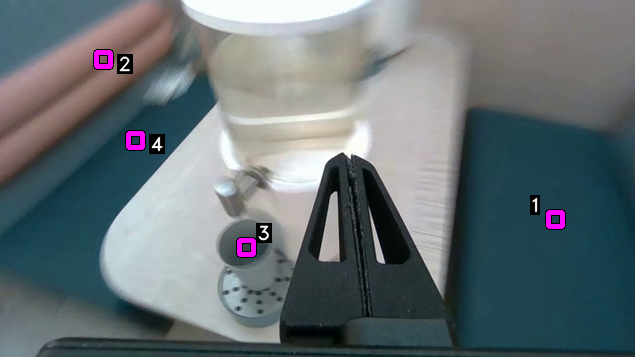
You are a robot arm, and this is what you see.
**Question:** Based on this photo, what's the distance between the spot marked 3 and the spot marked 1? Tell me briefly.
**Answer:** ~97.1 cm

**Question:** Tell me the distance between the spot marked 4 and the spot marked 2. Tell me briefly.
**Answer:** My estimate is 31.5 cm.

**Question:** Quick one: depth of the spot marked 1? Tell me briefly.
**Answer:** The depth is 96.4 cm.

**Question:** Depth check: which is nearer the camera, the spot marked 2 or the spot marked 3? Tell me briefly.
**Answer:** The spot marked 3 is closer to the camera.

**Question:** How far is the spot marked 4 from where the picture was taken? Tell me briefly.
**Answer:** Around 129.1 cm.

